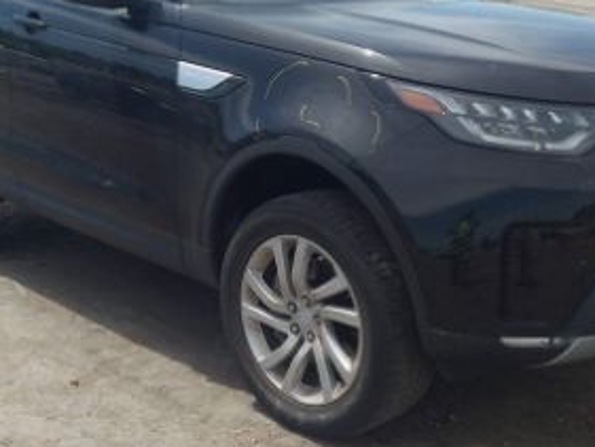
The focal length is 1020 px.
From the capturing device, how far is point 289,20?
355 centimetres

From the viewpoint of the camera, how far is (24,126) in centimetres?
453

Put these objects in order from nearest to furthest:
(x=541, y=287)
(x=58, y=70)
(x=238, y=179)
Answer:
(x=541, y=287) < (x=238, y=179) < (x=58, y=70)

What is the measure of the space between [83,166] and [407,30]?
60.8 inches

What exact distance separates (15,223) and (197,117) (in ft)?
9.96

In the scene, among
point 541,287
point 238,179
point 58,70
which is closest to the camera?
point 541,287

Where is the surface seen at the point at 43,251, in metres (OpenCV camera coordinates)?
(-1.45, 0.16, 5.74)

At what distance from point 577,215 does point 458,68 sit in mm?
557

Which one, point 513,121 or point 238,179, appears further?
point 238,179

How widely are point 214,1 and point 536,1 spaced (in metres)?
36.8

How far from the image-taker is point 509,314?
3.01 meters

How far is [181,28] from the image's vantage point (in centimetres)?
370

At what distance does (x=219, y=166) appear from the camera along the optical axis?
3559 millimetres

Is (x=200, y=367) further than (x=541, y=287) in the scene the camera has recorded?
Yes

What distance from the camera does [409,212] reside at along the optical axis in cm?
303

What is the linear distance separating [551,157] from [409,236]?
18.3 inches

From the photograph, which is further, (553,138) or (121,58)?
(121,58)

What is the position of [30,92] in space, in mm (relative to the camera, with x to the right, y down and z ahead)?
(-1171, -576, 4438)

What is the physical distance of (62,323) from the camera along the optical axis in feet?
15.1

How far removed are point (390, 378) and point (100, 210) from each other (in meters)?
1.60

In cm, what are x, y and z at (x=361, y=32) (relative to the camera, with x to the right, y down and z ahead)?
(21, -63, 337)

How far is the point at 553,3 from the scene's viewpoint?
123 feet

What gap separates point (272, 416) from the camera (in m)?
3.65
